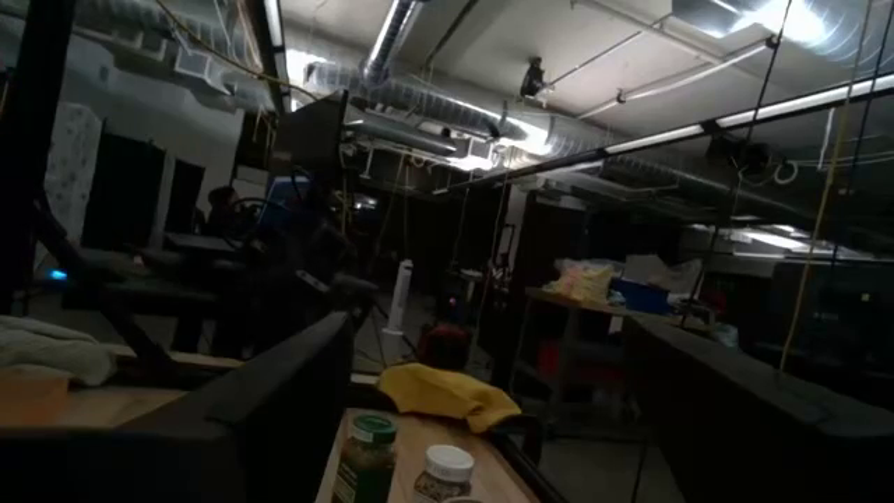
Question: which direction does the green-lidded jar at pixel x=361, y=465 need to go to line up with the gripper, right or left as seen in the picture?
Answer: right

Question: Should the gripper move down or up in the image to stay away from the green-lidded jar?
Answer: up

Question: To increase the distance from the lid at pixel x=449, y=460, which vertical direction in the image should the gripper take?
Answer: up

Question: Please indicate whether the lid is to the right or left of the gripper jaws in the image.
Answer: left

